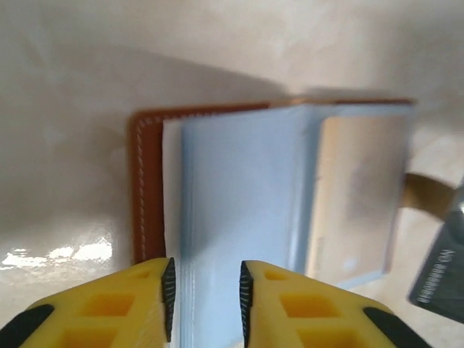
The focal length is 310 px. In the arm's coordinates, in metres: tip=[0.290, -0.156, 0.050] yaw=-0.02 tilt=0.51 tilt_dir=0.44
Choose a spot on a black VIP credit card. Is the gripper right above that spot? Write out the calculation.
Black VIP credit card: pixel (438, 288)
Going straight down, the gripper lands at: (181, 242)
Gap right in the image ≈ 0.097 m
Gap up in the image ≈ -0.025 m
Image right, in the arm's axes = (cos(yaw), sin(yaw)) = (cos(-0.02), sin(-0.02)) = (1.000, -0.020)
Image up, in the arm's axes = (-sin(yaw), cos(yaw)) = (0.020, 1.000)
Move = gap right · image right + gap up · image up = 0.097 · (1.000, -0.020) + (-0.025) · (0.020, 1.000) = (0.097, -0.027) m
Target = tip + move = (0.290, -0.156) + (0.097, -0.027) = (0.387, -0.183) m
Length of the move = √(0.097² + (-0.027)²) = 0.101 m
Lined up (within 0.02 m)? 0.101 ≥ 0.02, so no
